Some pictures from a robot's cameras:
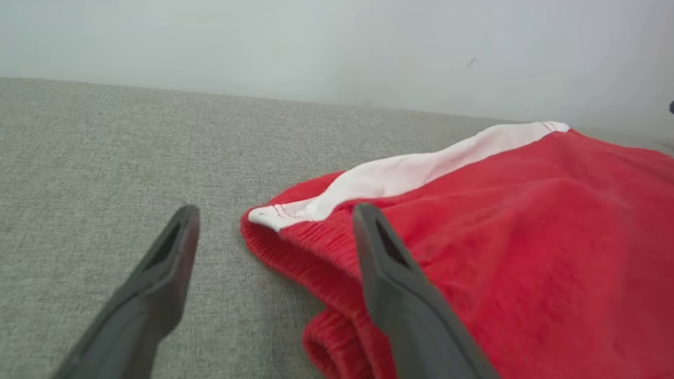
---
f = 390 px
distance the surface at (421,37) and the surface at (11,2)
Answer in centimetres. 42.2 centimeters
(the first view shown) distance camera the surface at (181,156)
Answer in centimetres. 20.1 centimeters
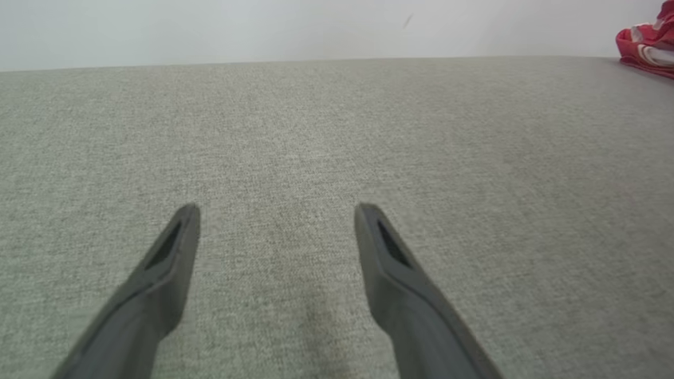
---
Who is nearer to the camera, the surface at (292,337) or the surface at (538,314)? the surface at (292,337)
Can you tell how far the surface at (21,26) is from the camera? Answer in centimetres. 35.4 centimeters
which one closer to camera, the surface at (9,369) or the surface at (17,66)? the surface at (9,369)
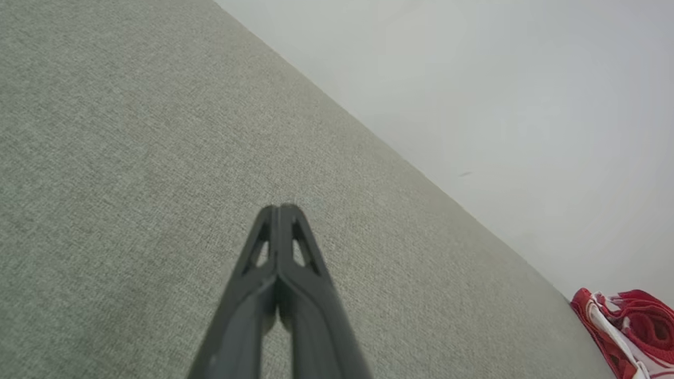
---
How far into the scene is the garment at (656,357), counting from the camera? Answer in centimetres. 49.0 centimeters
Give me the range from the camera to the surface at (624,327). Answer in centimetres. 52.8 centimeters
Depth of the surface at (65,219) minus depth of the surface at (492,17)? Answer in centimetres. -40.5 centimeters
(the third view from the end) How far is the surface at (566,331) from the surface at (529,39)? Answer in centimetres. 46.5 centimeters
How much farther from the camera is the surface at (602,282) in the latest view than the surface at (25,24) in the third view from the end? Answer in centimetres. 46.3 centimeters
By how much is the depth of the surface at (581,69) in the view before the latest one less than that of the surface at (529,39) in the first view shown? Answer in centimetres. 12.0 centimeters
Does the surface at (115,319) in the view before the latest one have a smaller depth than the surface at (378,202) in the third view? yes
